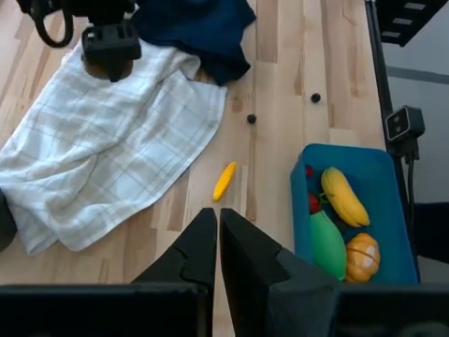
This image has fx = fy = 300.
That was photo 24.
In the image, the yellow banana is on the right.
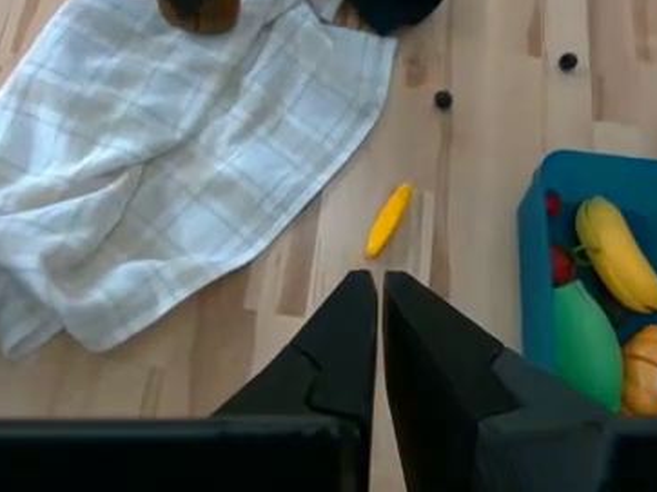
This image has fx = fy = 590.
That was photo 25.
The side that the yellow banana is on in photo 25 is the right.
